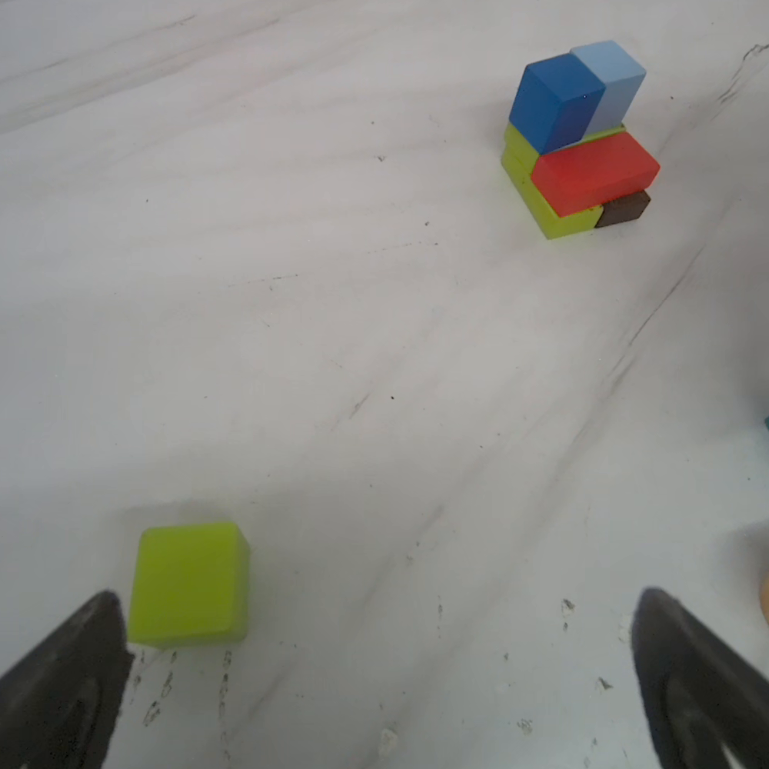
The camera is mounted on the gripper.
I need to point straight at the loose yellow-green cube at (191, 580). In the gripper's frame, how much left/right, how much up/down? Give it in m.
Left by 0.056 meters, down by 0.048 meters.
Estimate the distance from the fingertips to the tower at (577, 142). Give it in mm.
255 millimeters.
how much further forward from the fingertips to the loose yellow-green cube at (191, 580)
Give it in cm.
4.8 centimeters.
